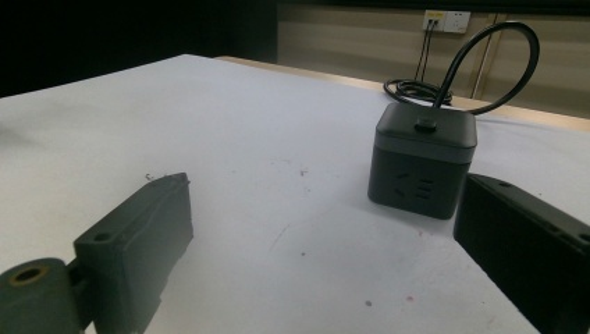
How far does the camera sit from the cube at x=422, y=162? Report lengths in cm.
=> 18.6 cm
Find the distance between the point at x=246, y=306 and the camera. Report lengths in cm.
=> 15.2 cm
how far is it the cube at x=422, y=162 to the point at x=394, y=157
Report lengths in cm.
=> 1.7 cm
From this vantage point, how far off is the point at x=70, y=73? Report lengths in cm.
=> 75.4 cm
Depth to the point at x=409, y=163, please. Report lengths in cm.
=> 19.0 cm
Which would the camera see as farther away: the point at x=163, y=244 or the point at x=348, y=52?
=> the point at x=348, y=52
